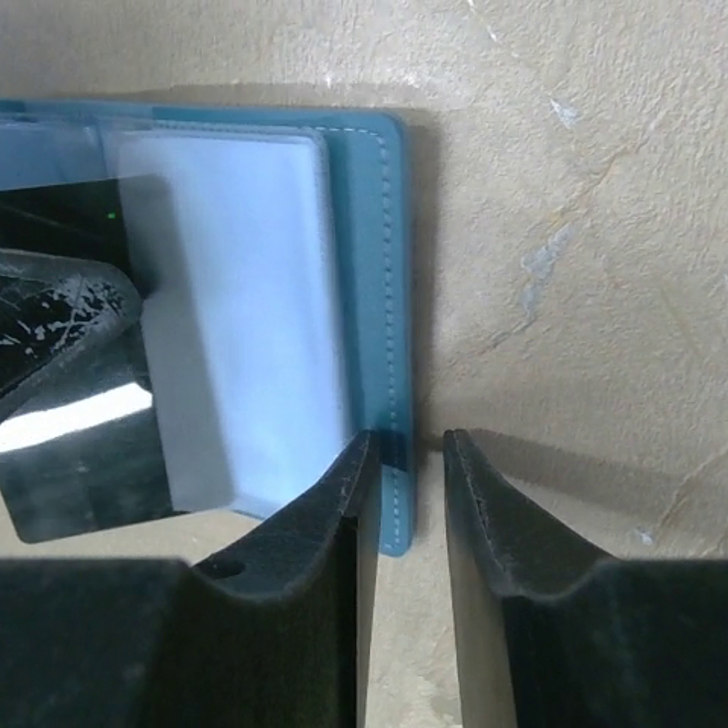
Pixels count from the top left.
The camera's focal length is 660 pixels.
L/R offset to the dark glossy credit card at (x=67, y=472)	8.6 cm left.
